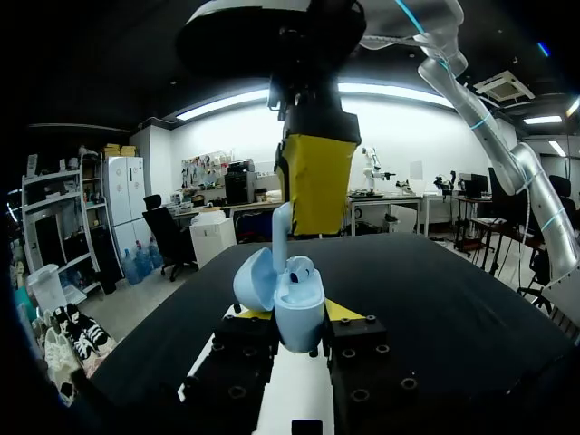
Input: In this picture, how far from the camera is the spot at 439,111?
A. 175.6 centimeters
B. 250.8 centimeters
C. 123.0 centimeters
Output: B. 250.8 centimeters
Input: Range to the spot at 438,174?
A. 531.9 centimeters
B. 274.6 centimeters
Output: B. 274.6 centimeters
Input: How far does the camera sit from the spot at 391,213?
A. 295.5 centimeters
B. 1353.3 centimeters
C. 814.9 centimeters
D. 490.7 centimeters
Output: A. 295.5 centimeters
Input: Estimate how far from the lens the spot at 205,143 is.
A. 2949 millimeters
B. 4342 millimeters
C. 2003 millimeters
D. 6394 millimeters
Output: A. 2949 millimeters
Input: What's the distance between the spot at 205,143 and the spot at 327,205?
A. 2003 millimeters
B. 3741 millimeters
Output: B. 3741 millimeters
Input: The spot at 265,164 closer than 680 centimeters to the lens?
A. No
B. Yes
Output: B. Yes
